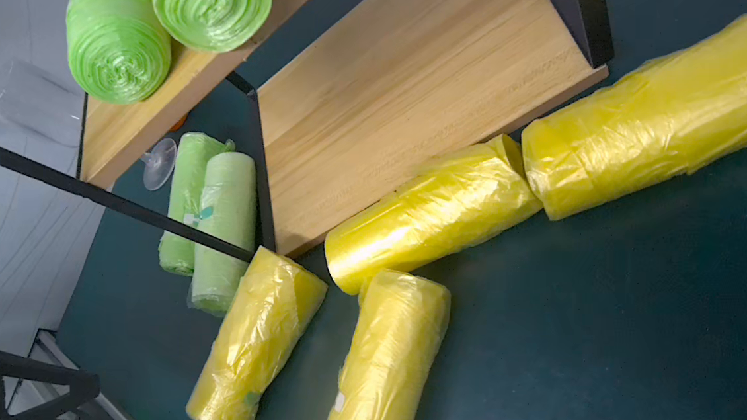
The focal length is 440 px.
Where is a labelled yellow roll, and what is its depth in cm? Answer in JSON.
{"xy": [279, 295], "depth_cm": 33.1}
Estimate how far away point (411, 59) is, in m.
0.365
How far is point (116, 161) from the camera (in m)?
0.261
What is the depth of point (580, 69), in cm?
28.4
